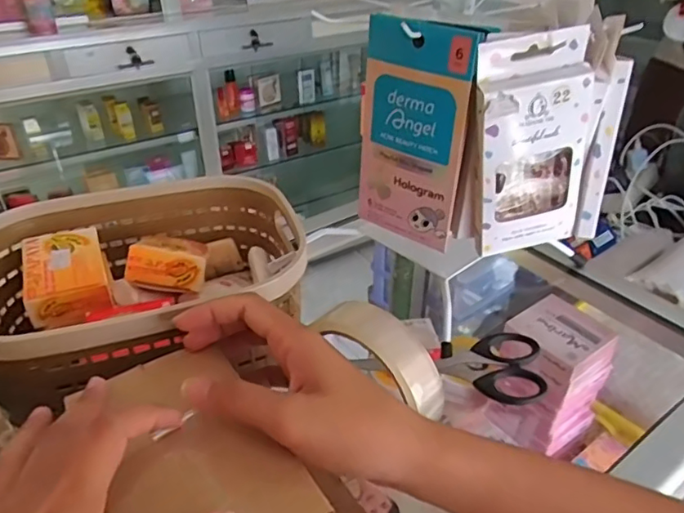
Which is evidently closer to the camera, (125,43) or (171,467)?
(171,467)

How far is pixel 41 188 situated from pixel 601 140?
5.294ft

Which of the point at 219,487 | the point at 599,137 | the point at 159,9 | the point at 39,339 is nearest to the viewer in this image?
the point at 219,487

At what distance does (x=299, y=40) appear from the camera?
1.69 meters

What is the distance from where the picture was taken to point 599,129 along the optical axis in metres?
0.36

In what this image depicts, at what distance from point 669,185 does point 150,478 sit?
1.13 metres

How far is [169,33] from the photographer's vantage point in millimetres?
1571

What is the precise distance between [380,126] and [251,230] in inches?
5.92

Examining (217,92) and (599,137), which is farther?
(217,92)

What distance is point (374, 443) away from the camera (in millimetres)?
256

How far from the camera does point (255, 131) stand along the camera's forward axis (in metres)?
2.03

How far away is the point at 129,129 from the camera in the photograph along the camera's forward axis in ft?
5.43

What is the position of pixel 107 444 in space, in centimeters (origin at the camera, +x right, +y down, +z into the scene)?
(-9.4, 7.6, 22.8)

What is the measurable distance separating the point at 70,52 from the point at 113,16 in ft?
0.92

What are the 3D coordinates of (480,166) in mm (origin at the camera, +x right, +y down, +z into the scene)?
(87, -57, 357)

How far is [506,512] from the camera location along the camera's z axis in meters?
0.26

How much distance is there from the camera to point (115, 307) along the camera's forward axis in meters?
0.39

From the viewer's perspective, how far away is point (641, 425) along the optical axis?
0.57 metres

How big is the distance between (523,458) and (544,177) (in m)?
0.18

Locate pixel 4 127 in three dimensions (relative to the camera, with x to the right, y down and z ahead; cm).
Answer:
(-89.2, -34.3, 151.1)

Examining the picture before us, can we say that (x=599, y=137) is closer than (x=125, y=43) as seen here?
Yes

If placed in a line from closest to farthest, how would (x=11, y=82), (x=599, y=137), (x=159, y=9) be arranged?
(x=599, y=137)
(x=11, y=82)
(x=159, y=9)

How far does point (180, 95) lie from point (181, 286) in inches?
84.48
